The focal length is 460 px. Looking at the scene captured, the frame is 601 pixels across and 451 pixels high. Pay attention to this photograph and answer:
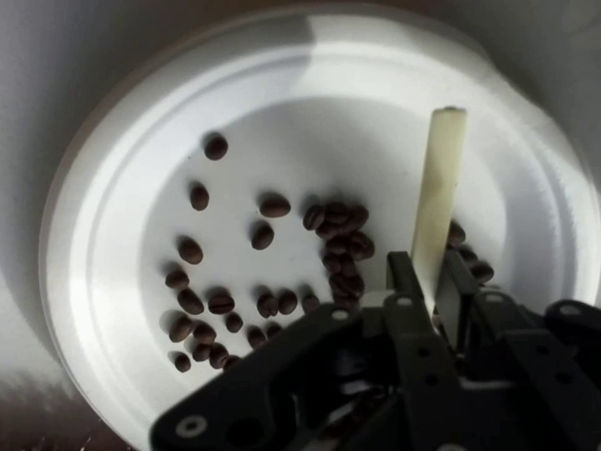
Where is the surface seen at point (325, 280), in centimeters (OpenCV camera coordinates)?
(1.1, 2.4, 20.1)

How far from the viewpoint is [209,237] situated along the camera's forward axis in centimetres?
19.3

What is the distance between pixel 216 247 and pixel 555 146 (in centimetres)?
14.1

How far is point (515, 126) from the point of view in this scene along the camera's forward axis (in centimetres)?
16.5

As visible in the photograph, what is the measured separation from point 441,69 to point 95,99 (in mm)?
128

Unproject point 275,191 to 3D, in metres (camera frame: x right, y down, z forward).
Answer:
(-0.010, -0.014, 0.187)

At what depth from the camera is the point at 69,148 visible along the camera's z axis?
17.9cm

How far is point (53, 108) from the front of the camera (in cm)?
18.1

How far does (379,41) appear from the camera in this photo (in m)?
0.15

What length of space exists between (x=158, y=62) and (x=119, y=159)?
0.04 m

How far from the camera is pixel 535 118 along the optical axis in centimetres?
16.3

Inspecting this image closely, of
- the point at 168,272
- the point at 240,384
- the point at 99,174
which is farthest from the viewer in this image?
the point at 168,272

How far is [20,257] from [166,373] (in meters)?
0.08

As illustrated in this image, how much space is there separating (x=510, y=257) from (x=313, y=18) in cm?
12.5

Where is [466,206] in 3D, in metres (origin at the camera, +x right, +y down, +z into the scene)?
(0.069, -0.008, 0.186)

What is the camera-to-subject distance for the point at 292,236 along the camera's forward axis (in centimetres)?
19.4

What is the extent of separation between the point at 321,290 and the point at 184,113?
0.09 meters

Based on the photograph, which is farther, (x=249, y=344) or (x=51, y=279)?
(x=249, y=344)

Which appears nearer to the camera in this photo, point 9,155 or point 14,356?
point 9,155

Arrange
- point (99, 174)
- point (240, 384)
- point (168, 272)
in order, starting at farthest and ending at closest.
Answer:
point (168, 272) > point (99, 174) > point (240, 384)

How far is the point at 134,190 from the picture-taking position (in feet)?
0.59

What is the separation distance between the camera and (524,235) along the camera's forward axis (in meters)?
0.19

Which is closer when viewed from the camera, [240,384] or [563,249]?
[240,384]
